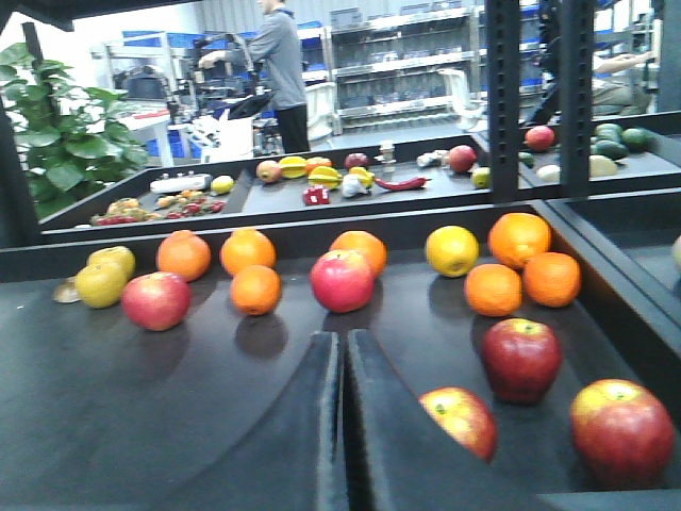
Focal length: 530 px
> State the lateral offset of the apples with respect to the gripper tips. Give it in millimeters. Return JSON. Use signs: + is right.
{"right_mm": 182}
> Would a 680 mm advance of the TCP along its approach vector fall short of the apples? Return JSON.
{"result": false}
